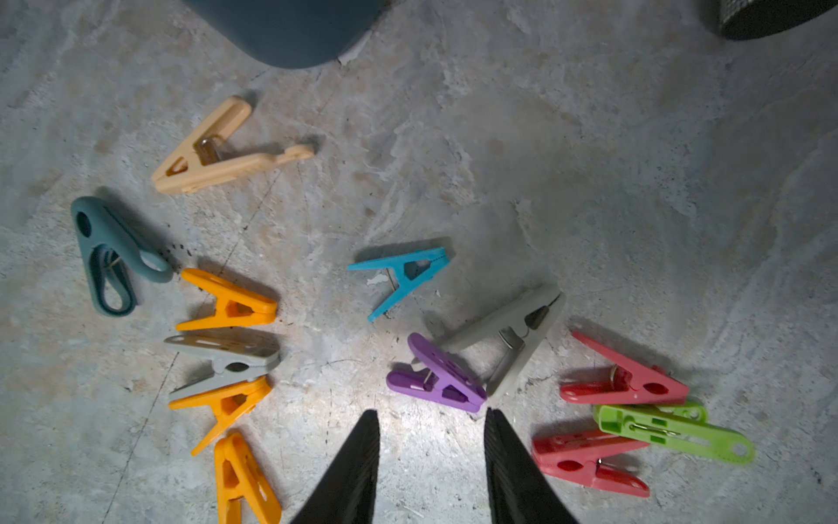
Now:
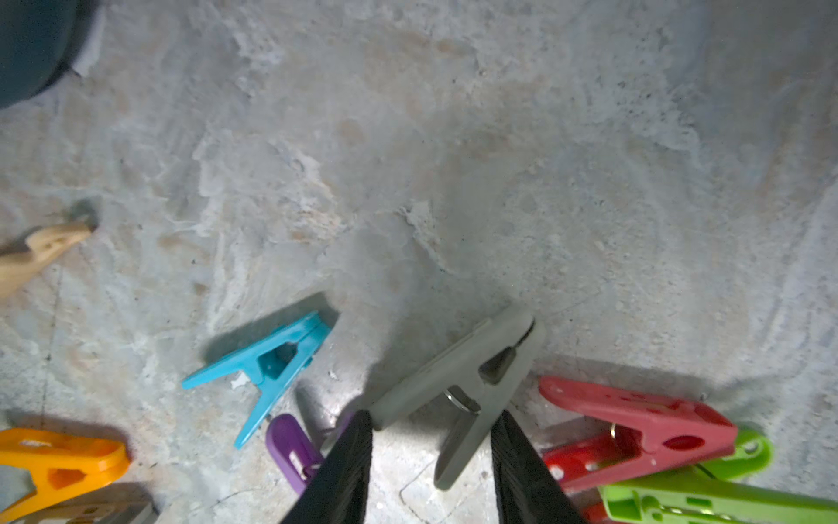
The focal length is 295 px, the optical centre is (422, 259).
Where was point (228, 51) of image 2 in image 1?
[437, 78]
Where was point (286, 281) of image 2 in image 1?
[427, 224]
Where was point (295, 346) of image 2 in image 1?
[429, 263]
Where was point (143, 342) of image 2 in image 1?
[317, 236]
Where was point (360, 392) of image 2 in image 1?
[453, 310]
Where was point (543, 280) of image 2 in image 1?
[588, 269]
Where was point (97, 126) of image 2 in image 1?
[340, 94]
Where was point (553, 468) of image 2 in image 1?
[568, 392]
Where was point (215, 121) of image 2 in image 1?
[415, 114]
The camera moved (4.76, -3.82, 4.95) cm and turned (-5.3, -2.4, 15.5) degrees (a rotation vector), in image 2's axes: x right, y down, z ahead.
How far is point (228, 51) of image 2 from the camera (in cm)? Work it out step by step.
Same point in image 1: (437, 78)
Lens distortion: small, but non-square pixels can throw off triangulation
Depth ≈ 8.9 cm
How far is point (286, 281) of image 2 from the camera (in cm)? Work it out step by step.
Same point in image 1: (427, 224)
Lens distortion: small
Corrected for the turn = (427, 224) rotated by (5.3, 2.4, -15.5) degrees = (426, 194)
Disparity in x = 426 − 286 = 140 px
Pixels from centre = 426 − 422 = 4 px
Depth = (focal length × move right − pixels from centre × move ahead) / disparity = (295 × 4.76 − 4 × 4.95) / 140 = (1404.2 − 19.8) / 140 = 1384.4 / 140 = 9.9 cm
